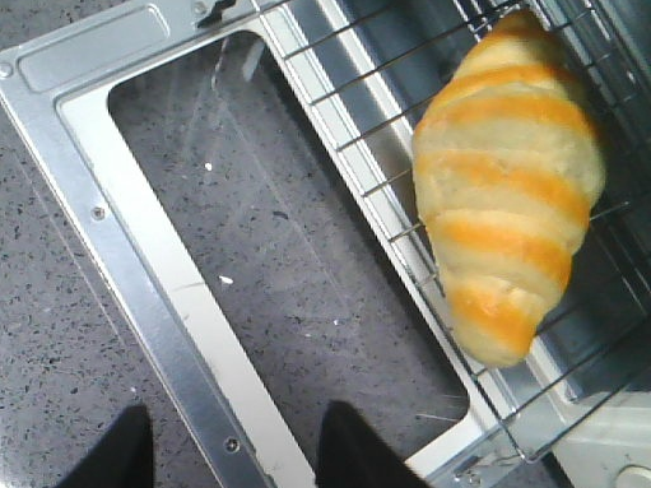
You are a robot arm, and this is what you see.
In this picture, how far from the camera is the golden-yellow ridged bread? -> 23.8 cm
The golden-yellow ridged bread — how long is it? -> 11.4 cm
